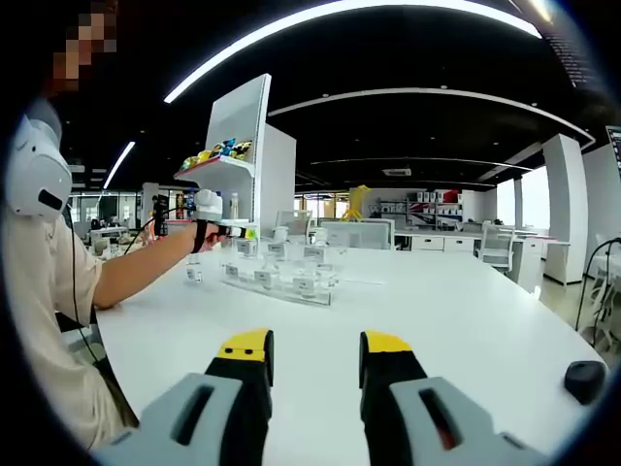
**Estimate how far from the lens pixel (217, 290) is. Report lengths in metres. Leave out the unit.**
0.466

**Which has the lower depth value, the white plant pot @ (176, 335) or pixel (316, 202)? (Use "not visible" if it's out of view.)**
not visible

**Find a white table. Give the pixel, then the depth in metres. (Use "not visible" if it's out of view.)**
(408, 331), 0.290 meters

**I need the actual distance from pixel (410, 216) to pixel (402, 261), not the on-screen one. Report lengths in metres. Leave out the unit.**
4.742

